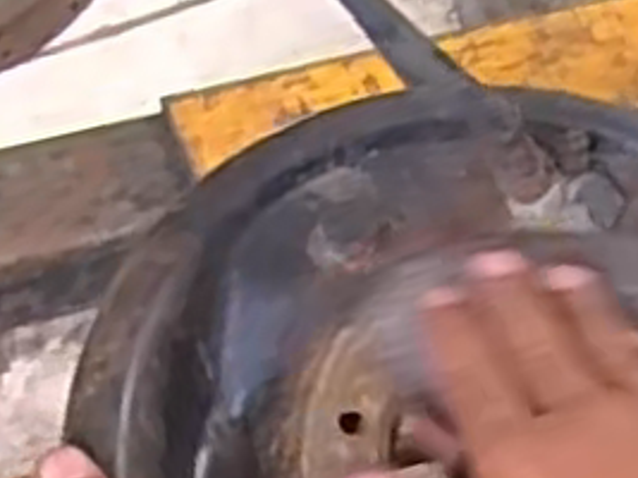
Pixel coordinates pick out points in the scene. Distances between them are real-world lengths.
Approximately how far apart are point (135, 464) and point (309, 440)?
0.051 metres

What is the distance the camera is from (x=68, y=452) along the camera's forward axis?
0.424 meters

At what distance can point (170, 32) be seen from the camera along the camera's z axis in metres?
0.907

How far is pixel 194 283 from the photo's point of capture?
479 mm

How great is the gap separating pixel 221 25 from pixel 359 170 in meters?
0.413

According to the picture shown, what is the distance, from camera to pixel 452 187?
509mm

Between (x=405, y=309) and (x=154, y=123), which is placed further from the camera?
(x=154, y=123)

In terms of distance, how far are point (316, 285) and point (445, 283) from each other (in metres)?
0.041

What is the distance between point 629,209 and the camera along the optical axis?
50.5cm

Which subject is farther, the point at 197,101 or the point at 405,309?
the point at 197,101

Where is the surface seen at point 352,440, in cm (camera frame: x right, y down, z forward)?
(1.0, 5.9, 45.2)

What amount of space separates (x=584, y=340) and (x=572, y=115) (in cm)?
9.7

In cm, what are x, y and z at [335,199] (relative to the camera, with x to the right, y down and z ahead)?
(0.5, -1.3, 49.8)

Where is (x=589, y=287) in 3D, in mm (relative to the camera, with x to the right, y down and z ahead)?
(84, 15, 475)

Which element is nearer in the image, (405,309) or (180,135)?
(405,309)

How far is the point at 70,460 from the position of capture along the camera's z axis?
423mm

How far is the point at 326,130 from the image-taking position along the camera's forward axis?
506 millimetres

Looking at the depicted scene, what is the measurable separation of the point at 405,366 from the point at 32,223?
0.824ft

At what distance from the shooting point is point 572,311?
0.466 m

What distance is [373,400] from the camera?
1.507ft
